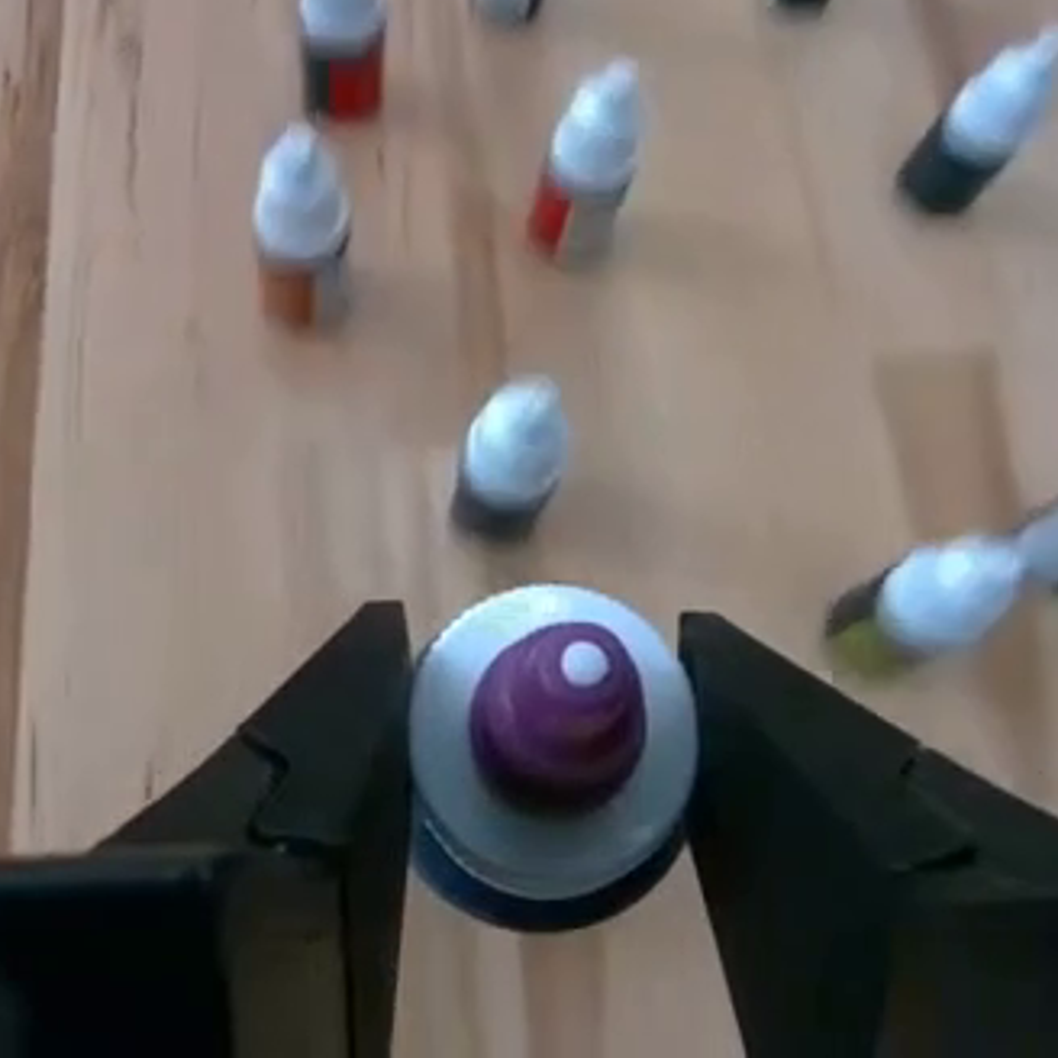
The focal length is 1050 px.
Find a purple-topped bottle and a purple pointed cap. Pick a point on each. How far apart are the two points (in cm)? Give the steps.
Purple-topped bottle: pixel (553, 753), depth ≈ 8.1 cm
Purple pointed cap: pixel (559, 688), depth ≈ 8.0 cm
Gap in the image plane ≈ 0.5 cm
Depth gap = 8.1 - 8.0 = 0.1 cm
Distance = √(gap in the image plane² + depth gap²) = √(0.5² + 0.1²) = 0.5 cm
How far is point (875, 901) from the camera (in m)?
0.064
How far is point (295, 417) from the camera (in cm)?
21.7
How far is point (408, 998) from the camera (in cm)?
17.8
